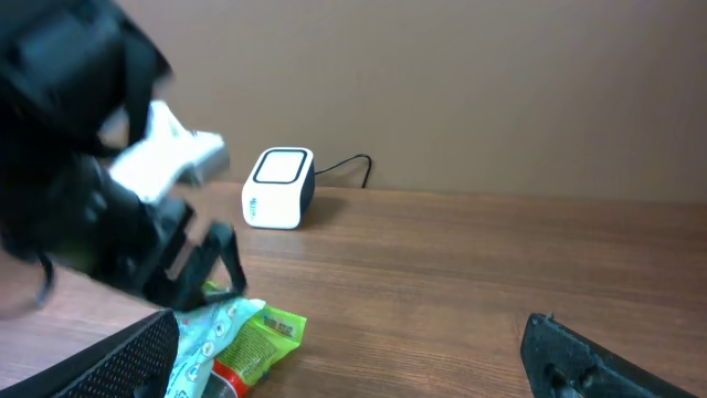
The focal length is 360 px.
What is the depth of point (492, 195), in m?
0.591
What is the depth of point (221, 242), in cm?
24.6
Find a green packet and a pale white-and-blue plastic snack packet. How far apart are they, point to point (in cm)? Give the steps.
Green packet: at (268, 337), depth ≈ 30.2 cm
Pale white-and-blue plastic snack packet: at (210, 325), depth ≈ 28.3 cm
Difference in the image plane ≈ 4.5 cm
Depth difference = 30.2 - 28.3 = 1.9 cm
Straight-line distance = √(difference in the image plane² + depth difference²) = √(4.5² + 1.9²) = 4.9 cm
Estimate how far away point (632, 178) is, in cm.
54.4
